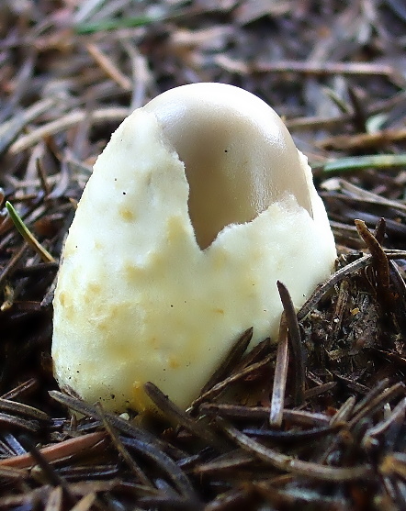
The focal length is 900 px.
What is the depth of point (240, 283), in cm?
12.2
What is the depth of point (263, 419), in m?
0.118
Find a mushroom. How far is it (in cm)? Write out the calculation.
Location: (185, 246)
Endpoints: (91, 400), (267, 105)
Size in pixels = √((267 − 91)² + (400 − 105)²) = 344 px
Physical size ≈ 4.7 cm
Depth = focal length × physical size ÷ size in pixels = 900 × 4.7 ÷ 344 = 12.3 cm
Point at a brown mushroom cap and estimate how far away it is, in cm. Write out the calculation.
Location: (230, 154)
Endpoints: (182, 86), (310, 215)
Size in pixels = √((310 − 182)² + (215 − 86)²) = 182 px
Physical size ≈ 2.5 cm
Depth = focal length × physical size ÷ size in pixels = 900 × 2.5 ÷ 182 = 12.4 cm
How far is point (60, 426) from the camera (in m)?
0.129
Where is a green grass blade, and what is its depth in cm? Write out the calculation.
Location: (28, 234)
Endpoints: (5, 203), (50, 261)
Size in pixels = √((50 − 5)² + (261 − 203)²) = 73 px
Physical size ≈ 1.2 cm
Depth = focal length × physical size ÷ size in pixels = 900 × 1.2 ÷ 73 = 14.8 cm
